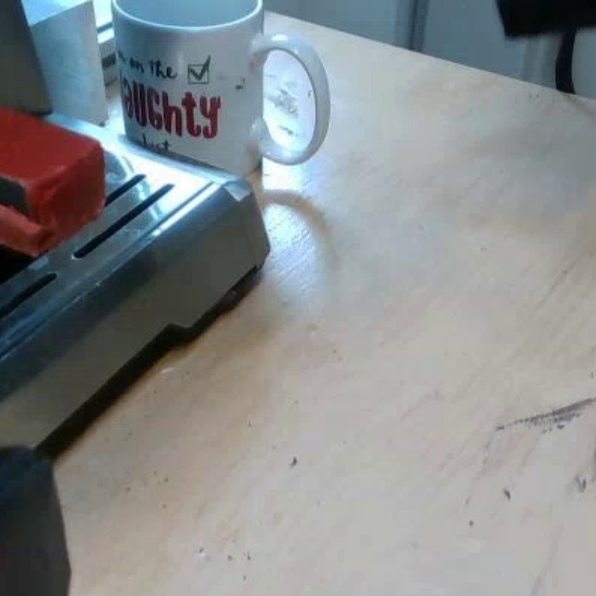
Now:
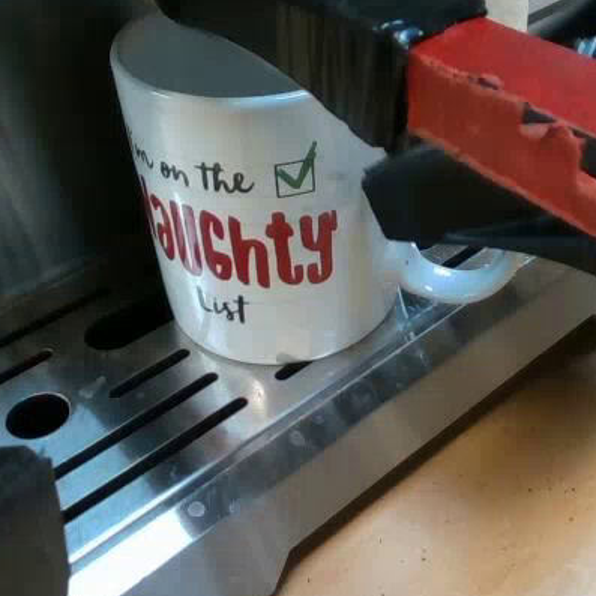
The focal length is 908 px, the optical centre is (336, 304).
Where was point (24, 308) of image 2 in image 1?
out of view
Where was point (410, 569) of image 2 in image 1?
hidden
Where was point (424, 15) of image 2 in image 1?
out of view
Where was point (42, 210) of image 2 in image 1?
out of view
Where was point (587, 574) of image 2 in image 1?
[180, 550]
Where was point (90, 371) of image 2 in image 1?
out of view
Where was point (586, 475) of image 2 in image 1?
[178, 465]
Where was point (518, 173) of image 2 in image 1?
out of view
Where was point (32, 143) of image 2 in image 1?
out of view
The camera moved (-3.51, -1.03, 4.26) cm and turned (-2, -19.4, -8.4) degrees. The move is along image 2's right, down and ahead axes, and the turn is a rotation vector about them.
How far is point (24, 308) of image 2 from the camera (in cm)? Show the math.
Same point in image 1: out of view, so can't triangulate
Estimated depth ≈ 31.8 cm
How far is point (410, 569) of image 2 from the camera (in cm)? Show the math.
Same point in image 1: hidden, so can't triangulate
Estimated depth ≈ 29.9 cm
